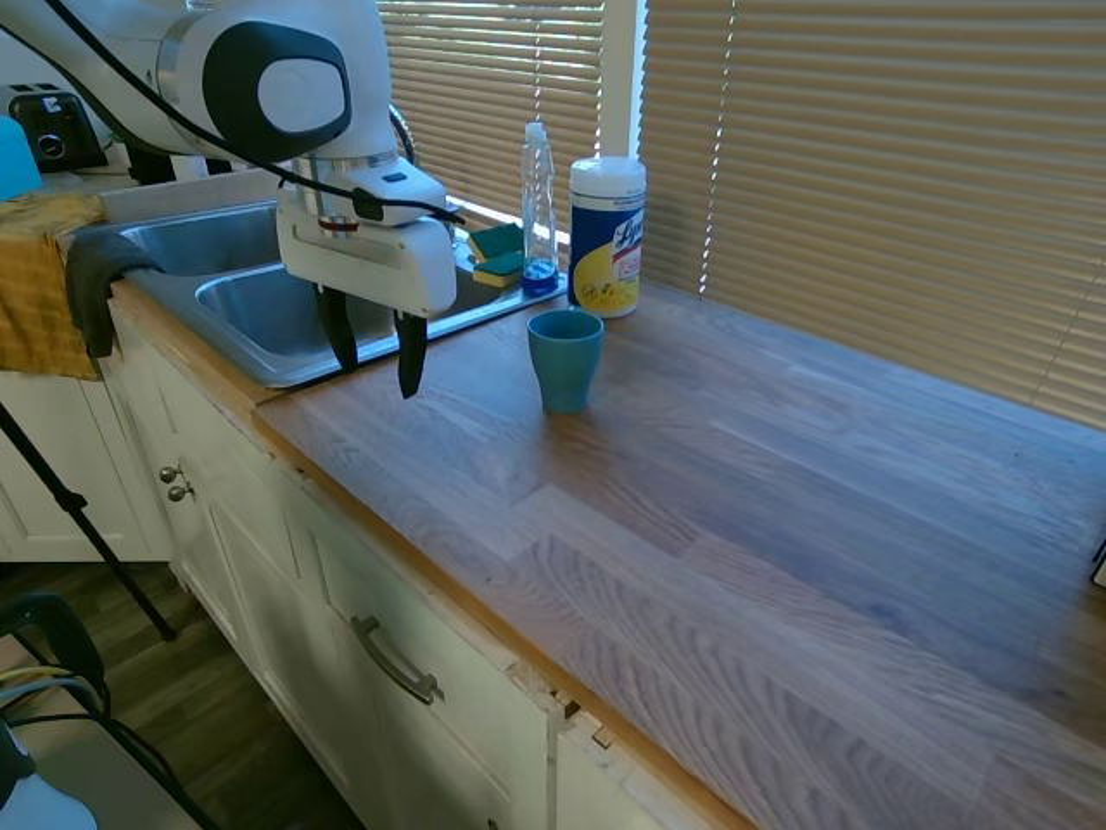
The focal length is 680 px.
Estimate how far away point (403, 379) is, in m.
0.640
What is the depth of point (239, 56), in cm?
42.4
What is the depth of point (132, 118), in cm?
48.0
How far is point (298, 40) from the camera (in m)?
0.447
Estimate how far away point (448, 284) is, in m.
0.573
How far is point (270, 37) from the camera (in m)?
0.433
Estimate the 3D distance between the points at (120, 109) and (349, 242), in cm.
18.3
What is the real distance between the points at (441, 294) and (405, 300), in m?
0.034
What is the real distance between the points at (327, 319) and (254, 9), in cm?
28.4
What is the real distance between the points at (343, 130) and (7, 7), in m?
0.198
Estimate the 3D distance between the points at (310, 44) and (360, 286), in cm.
20.2
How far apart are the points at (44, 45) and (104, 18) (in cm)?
4.4
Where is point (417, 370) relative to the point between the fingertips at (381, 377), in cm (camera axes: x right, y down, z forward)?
4.3, -0.5, -3.4
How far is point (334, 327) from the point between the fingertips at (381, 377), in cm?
6.6
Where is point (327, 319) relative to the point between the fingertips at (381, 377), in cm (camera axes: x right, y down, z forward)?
-5.0, -5.7, -1.0
